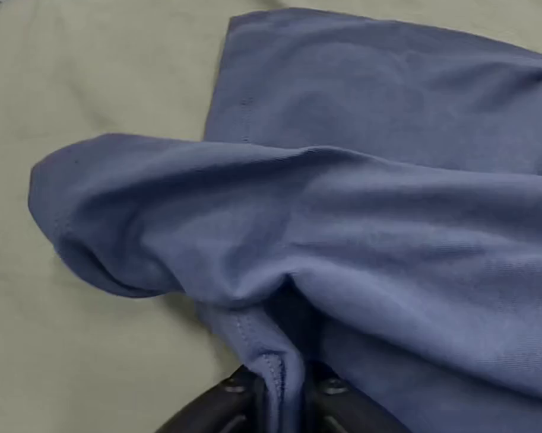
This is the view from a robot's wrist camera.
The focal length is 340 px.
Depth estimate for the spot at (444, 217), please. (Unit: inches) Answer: 4.5 inches.
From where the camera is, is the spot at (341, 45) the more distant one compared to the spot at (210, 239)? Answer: yes
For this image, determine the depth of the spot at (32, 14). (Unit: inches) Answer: 12.4 inches or so.
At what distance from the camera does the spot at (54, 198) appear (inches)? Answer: 5.0 inches, roughly.
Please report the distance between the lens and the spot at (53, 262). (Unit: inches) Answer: Its depth is about 4.8 inches.
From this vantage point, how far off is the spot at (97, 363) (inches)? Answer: The depth is 4.0 inches.
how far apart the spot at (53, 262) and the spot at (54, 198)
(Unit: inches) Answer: I'd say 1.1 inches.
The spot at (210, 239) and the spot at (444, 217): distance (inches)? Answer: Approximately 3.4 inches.
